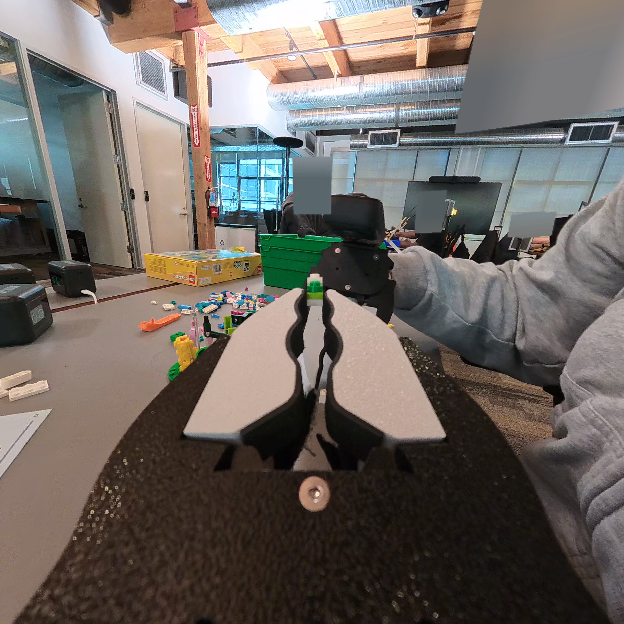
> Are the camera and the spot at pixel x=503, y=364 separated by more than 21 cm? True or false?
true
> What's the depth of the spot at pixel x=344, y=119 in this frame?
roughly 4.801 m
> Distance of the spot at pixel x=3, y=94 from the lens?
roughly 2.665 m
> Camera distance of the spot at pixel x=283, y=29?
roughly 3.614 m
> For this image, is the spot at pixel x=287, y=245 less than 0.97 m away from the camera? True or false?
true
